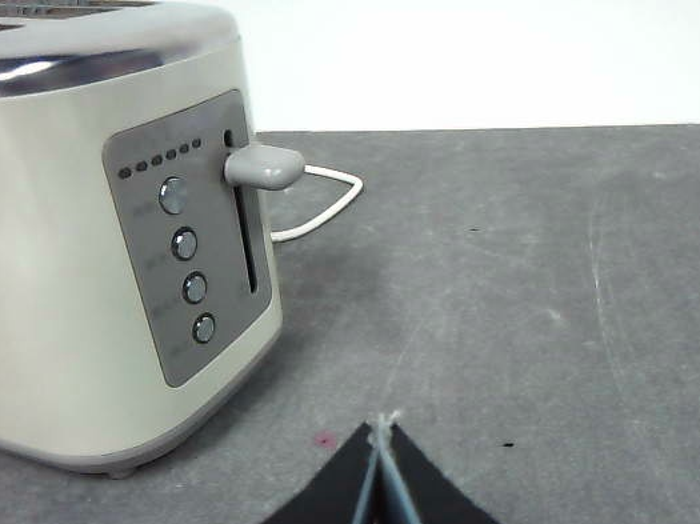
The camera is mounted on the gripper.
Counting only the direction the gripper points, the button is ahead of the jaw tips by 4.8 inches.
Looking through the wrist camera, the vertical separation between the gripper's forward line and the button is 1.2 inches up.
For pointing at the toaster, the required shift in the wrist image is up.
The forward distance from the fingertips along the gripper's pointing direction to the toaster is 3.6 inches.
